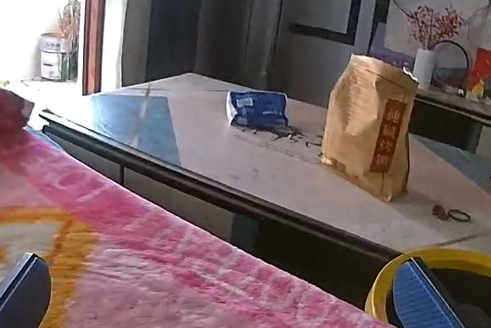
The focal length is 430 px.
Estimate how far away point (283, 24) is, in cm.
235.3
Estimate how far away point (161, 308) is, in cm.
28.5
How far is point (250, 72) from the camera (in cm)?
235.7
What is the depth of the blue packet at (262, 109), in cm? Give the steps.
Actual size ≈ 15.6 cm
Edge pixels: (226, 109), (285, 109)
Size in pixels = 285 − 226 = 59 px
Depth = focal length × actual size / size in pixels = 430 × 15.6 / 59 = 113.7 cm
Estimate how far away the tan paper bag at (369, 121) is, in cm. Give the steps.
Actual size ≈ 24.8 cm
Edge pixels: (361, 185), (377, 59)
Size in pixels = √((377 − 361)² + (185 − 59)²) = 127 px
Depth = focal length × actual size / size in pixels = 430 × 24.8 / 127 = 84.0 cm
